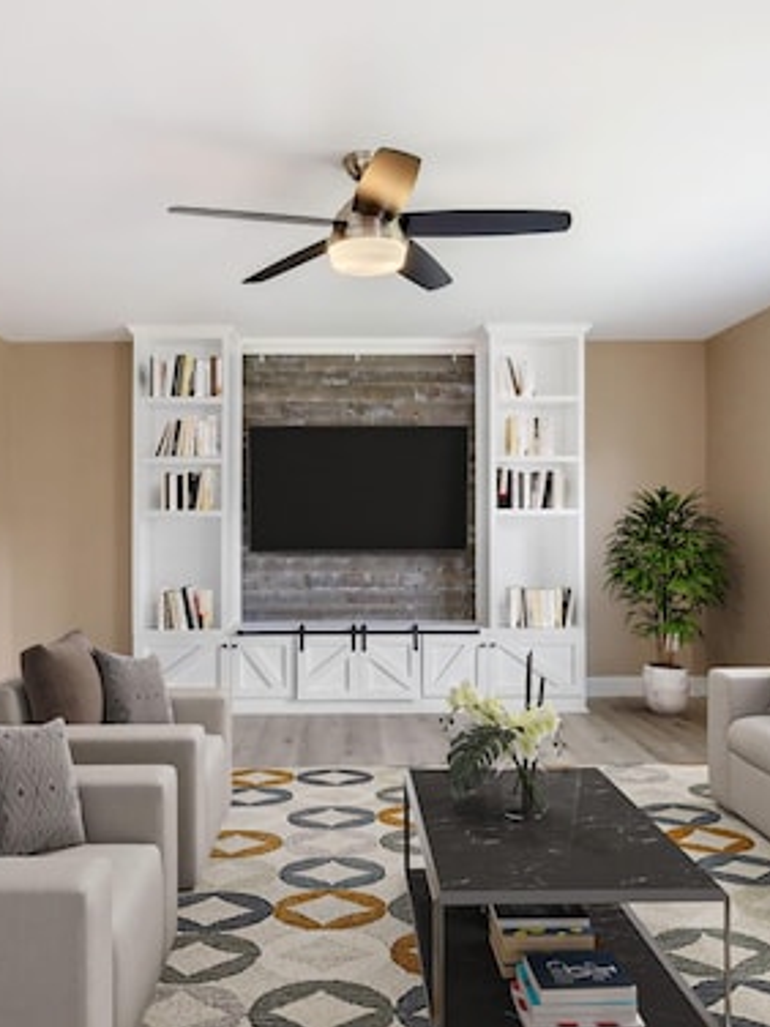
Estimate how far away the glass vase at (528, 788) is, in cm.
291.8
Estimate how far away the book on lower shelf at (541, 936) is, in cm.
260.0
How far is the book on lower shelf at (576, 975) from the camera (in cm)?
243.0
